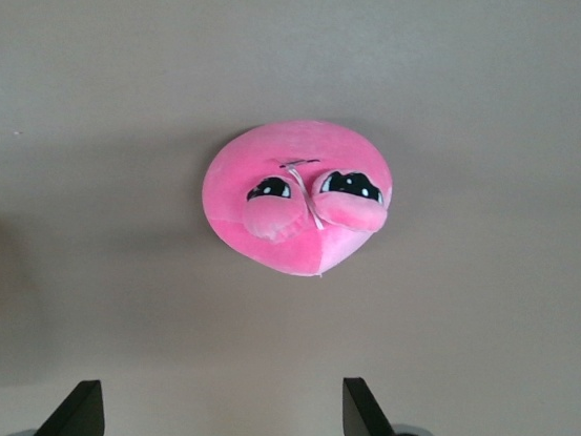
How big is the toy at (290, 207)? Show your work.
Actual size ~ 14.4 cm
Opposite edges: (263, 262), (332, 124)
Size in pixels = sqrt((332 - 263)**2 + (262 - 124)**2) = 154 px
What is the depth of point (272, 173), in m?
0.34
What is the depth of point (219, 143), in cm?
45.8
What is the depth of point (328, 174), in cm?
31.3
